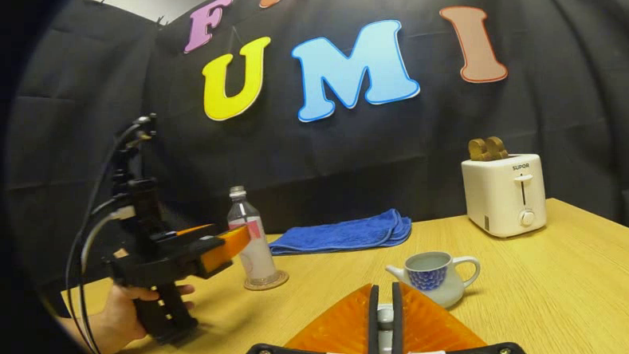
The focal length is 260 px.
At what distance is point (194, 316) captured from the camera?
0.319 m

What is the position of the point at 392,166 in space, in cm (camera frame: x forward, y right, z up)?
(64.7, 20.4, 3.2)

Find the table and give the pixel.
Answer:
(588, 312)

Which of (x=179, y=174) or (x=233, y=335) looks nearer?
(x=233, y=335)

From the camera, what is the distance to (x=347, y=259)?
1.611 ft

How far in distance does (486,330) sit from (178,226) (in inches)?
39.26

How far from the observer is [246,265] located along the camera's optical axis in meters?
0.415

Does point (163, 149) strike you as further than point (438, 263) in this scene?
Yes

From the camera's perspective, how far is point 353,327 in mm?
92

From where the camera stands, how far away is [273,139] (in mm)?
760

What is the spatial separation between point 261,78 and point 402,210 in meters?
0.629

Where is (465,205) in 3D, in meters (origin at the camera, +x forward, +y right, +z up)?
(0.587, 0.395, -0.089)

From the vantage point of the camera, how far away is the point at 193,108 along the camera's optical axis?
2.810ft

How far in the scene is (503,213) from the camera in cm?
35.1

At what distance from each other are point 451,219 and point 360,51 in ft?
1.969

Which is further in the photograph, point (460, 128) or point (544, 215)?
point (460, 128)

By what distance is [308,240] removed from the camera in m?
0.603

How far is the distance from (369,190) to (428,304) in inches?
23.27
